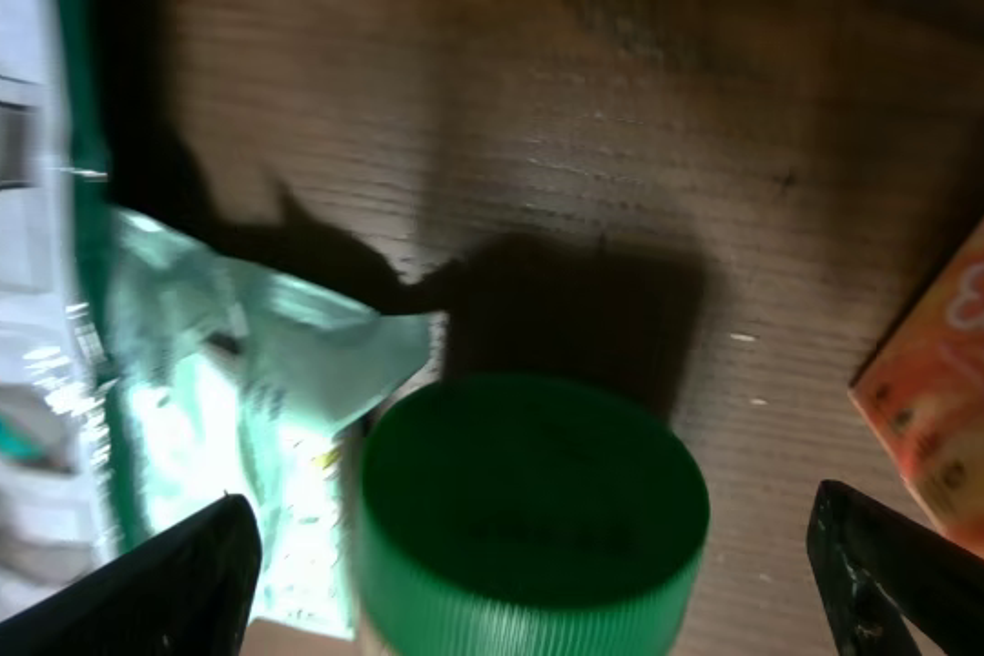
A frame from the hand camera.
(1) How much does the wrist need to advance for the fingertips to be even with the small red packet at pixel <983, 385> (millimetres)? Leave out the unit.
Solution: 15
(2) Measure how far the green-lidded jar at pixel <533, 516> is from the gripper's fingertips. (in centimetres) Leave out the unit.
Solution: 0.5
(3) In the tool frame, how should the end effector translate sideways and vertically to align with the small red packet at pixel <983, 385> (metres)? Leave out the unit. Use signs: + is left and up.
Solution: [-0.078, 0.021]
